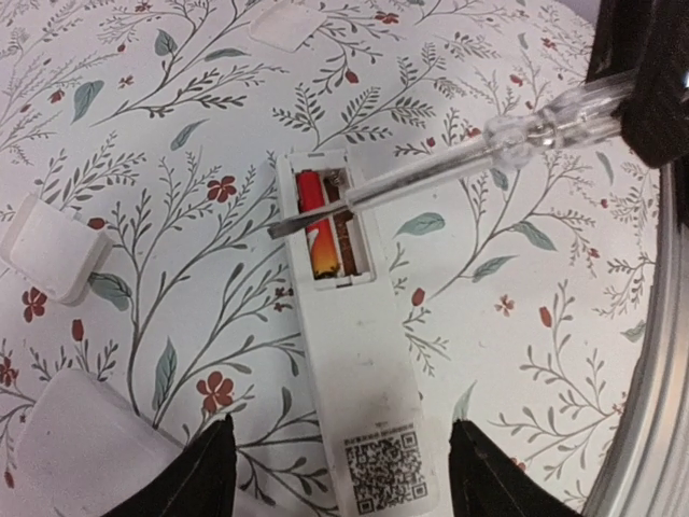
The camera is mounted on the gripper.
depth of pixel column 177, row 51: 0.187 m.
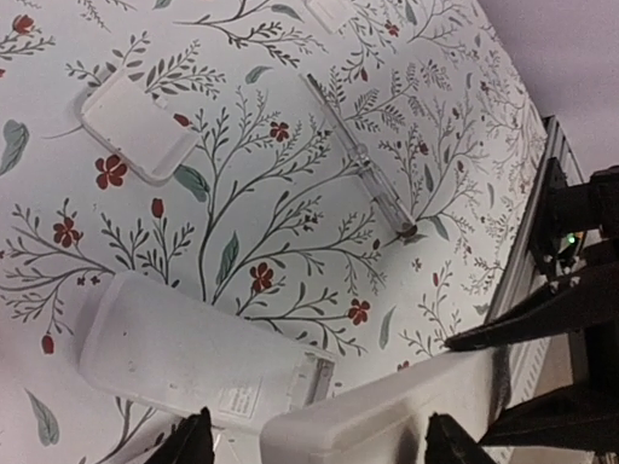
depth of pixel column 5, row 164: 0.148 m.
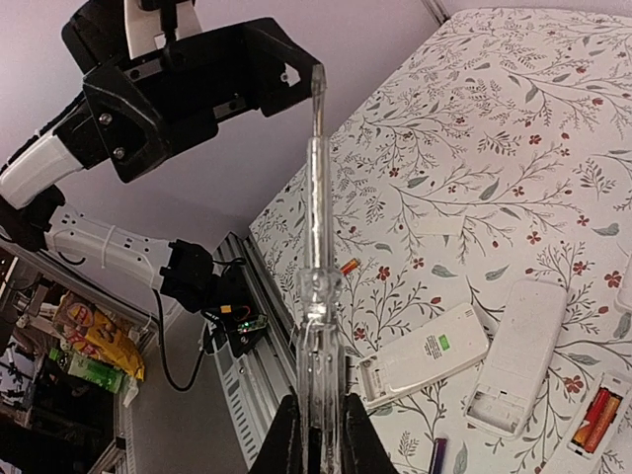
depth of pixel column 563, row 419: 0.186 m.
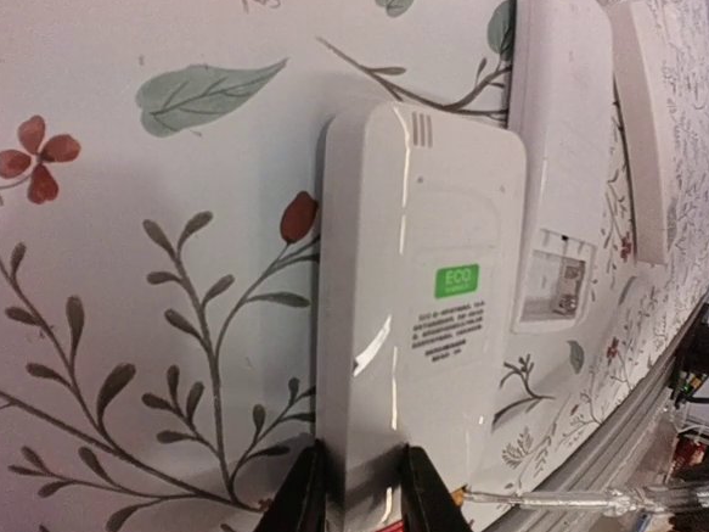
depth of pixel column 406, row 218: 0.081 m.
